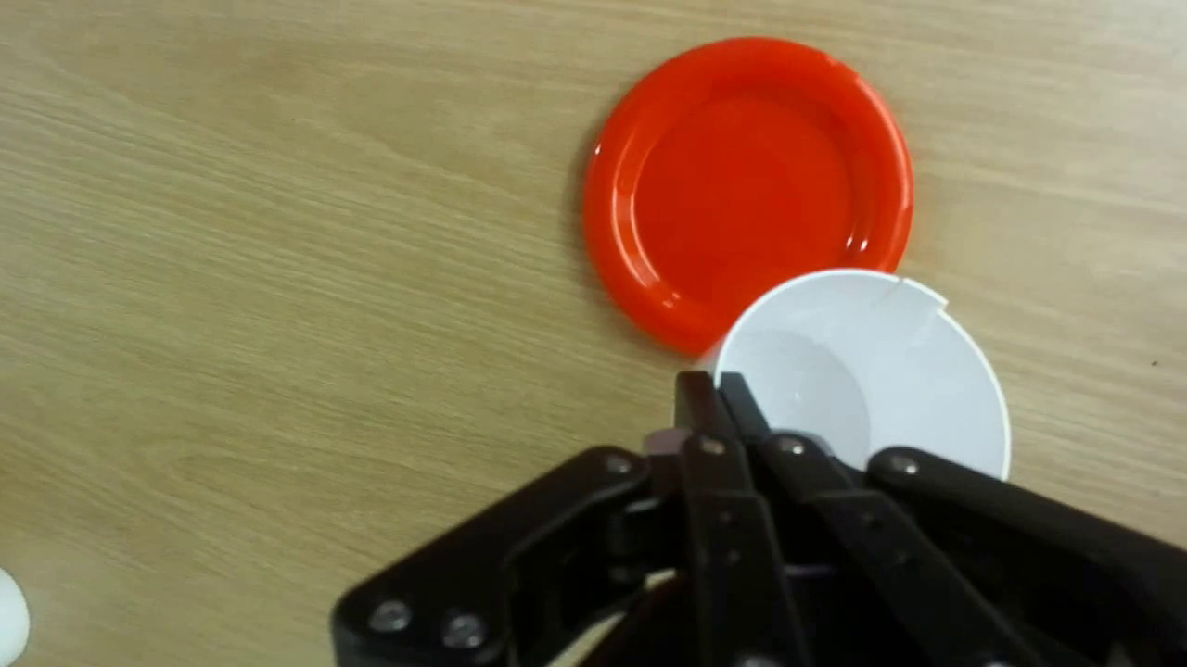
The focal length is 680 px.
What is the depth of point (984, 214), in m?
0.282
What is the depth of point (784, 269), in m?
0.294
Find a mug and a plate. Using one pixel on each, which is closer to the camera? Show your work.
Mug: pixel (912, 380), depth ≈ 19.4 cm
Plate: pixel (742, 186), depth ≈ 29.3 cm
Comparison: 19.4 < 29.3
Closer: mug
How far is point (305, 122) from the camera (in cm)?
32.9
